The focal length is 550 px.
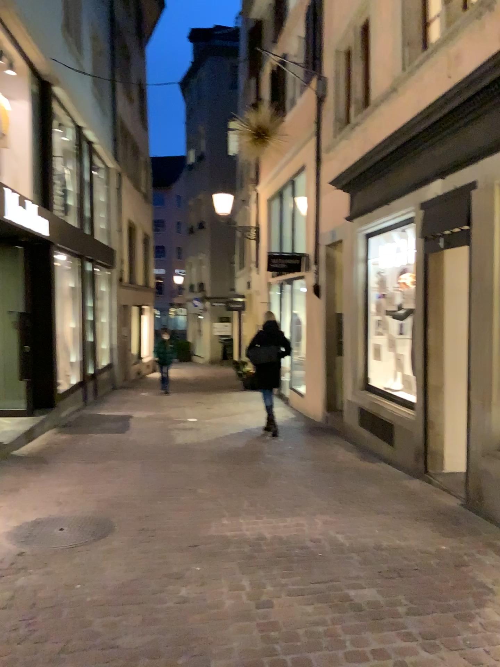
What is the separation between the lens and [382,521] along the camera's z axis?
3.98m

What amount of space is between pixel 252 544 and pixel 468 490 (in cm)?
174

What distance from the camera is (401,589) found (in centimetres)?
295

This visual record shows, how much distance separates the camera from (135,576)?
3.18 m

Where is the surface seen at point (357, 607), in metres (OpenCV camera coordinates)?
(0.54, 1.41, 2.77)

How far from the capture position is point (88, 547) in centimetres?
359

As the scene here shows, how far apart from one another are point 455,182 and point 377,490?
2.61 m

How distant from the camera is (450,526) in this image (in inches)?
152

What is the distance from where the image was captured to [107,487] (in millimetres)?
4898

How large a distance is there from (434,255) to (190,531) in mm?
2959

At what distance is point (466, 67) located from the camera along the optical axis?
4.04m

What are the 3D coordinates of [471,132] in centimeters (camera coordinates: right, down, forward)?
(167, -145, 415)

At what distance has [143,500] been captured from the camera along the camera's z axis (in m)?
4.57

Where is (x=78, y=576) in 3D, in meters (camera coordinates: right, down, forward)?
(-0.98, 1.43, 3.17)

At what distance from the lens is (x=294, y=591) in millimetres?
2959
